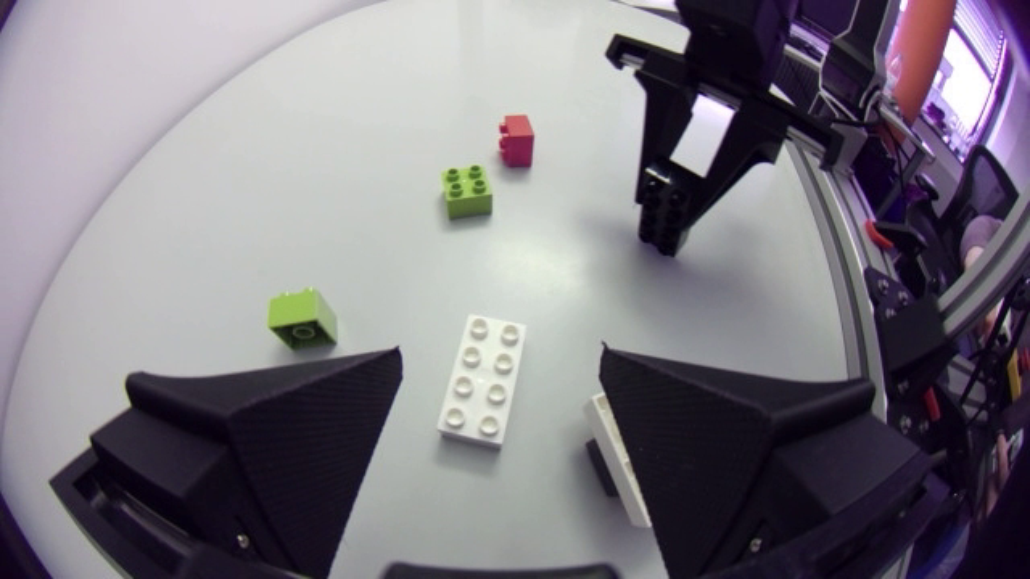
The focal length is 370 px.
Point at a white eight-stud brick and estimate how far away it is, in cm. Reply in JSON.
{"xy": [482, 378], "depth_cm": 17.0}
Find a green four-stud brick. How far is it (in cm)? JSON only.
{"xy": [469, 190], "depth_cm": 24.5}
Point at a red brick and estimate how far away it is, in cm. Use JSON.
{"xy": [515, 140], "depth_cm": 26.9}
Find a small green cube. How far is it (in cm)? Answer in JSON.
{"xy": [301, 316], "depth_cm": 17.2}
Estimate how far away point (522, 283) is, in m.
0.224
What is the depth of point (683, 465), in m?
0.063
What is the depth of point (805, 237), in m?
0.259
